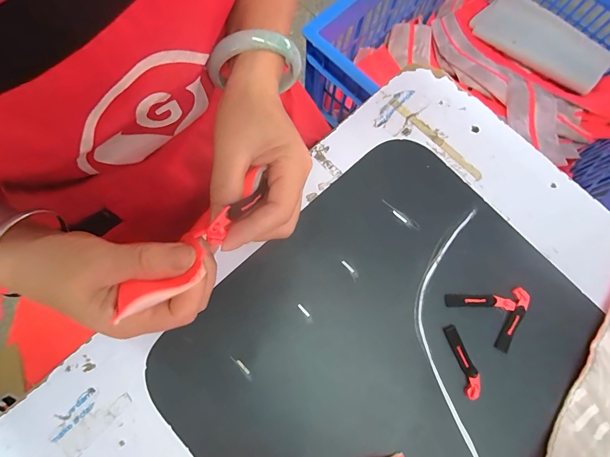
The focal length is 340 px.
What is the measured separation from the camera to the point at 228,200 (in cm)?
21.7

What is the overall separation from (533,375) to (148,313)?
354mm

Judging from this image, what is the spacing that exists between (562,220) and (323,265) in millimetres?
261

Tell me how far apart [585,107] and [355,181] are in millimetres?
904

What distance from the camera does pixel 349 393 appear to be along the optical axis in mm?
319

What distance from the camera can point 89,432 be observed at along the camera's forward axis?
0.976ft

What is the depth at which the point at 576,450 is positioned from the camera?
311mm

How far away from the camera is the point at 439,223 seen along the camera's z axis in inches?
14.07

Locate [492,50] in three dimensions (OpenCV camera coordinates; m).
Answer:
(0.563, -0.534, 1.013)

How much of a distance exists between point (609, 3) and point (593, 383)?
3.176 feet

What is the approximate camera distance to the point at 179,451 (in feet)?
0.98

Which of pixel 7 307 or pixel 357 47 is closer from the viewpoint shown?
pixel 357 47

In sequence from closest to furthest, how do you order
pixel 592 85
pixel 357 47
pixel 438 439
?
1. pixel 438 439
2. pixel 357 47
3. pixel 592 85

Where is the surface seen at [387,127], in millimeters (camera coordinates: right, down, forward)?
(93, -115, 382)

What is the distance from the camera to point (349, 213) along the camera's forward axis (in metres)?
0.36

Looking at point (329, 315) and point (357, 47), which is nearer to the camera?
point (329, 315)

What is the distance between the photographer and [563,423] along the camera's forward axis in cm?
32.0

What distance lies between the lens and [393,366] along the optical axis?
32.6cm

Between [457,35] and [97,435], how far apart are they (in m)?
1.20

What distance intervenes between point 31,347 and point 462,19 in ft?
5.01

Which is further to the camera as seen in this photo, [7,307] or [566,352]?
[7,307]

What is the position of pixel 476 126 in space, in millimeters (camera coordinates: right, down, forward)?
(195, -116, 383)

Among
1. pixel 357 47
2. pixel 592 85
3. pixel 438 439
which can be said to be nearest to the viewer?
pixel 438 439
